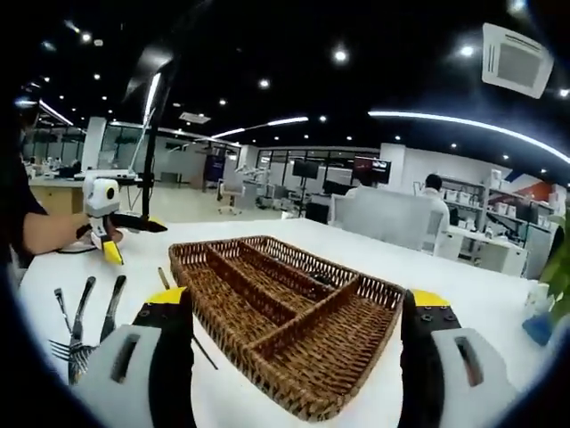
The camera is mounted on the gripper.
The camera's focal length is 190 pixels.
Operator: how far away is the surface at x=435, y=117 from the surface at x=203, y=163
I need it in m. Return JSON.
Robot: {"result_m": 6.283}
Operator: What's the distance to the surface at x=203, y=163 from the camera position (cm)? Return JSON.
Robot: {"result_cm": 537.8}
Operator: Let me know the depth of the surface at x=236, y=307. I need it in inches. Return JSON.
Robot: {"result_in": 9.3}
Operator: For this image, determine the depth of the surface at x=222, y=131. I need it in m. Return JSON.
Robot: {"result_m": 5.244}
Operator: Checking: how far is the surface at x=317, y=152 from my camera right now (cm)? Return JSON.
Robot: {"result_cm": 567.7}
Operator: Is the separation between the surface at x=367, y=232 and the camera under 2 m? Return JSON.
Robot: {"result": true}
